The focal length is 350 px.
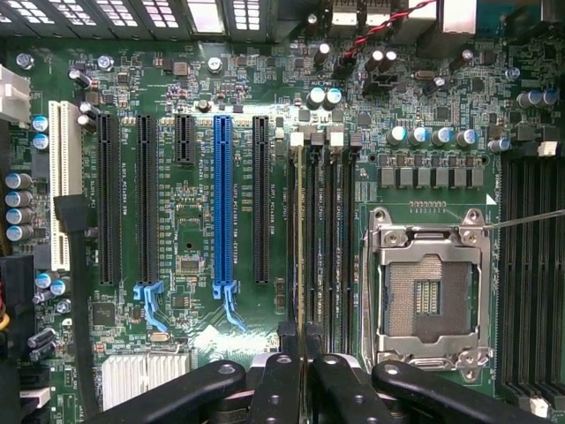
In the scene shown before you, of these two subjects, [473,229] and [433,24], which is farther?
[473,229]

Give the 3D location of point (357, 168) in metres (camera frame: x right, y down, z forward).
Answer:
(0.043, -0.027, 0.196)

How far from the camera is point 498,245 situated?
0.665 feet

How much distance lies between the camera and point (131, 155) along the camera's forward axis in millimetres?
189

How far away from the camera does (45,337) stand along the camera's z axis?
7.25 inches

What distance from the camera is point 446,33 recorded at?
168 millimetres

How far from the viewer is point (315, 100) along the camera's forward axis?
0.186 m

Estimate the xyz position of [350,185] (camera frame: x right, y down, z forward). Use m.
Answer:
(0.038, -0.017, 0.194)

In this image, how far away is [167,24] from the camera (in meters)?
0.172

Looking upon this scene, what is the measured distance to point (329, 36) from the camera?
190 mm

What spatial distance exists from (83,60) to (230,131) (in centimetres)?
8.9

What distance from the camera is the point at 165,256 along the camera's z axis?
19.2 cm

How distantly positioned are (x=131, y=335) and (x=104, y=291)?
2.8cm

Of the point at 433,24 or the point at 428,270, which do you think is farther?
the point at 428,270

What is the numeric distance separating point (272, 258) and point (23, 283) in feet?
0.425

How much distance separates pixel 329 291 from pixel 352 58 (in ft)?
0.410

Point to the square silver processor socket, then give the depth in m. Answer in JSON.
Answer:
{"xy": [429, 286], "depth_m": 0.198}
